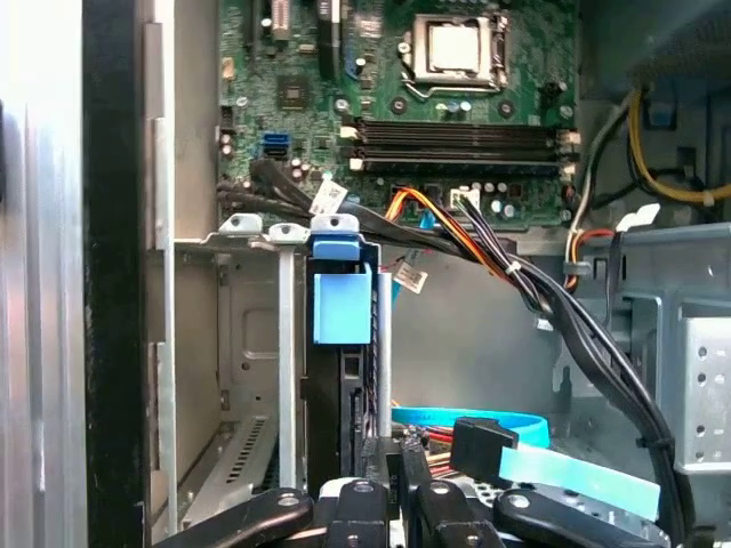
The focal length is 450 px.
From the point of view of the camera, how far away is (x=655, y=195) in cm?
29.3

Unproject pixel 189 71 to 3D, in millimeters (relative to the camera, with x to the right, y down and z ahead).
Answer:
(-94, -110, 238)

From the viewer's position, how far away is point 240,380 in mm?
316

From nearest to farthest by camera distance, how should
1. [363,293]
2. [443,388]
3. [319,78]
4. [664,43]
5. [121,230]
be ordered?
[121,230]
[363,293]
[664,43]
[319,78]
[443,388]

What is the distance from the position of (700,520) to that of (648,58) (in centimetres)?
24.5

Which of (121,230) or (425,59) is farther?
(425,59)

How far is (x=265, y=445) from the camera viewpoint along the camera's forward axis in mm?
257

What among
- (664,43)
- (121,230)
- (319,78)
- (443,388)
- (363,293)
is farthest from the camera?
(443,388)

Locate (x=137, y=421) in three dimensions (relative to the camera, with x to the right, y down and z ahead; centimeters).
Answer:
(-7.5, 4.7, 14.6)

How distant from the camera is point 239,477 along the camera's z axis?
216mm

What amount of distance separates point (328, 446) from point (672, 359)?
0.583 feet

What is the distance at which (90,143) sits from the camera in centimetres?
14.3

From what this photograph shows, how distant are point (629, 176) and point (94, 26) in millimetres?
334

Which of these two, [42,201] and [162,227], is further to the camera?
[42,201]

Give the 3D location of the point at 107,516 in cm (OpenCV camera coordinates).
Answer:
(-8.5, 7.8, 14.6)

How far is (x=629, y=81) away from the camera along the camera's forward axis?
29.4 centimetres

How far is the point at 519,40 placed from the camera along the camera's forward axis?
311mm

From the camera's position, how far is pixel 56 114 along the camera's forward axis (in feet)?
1.004

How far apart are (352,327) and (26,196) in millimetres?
277

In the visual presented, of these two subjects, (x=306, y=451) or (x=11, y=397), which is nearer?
(x=306, y=451)

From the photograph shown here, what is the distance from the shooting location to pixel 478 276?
334mm

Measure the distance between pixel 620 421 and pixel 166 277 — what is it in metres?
0.263

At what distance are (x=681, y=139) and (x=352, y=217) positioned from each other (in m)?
0.302
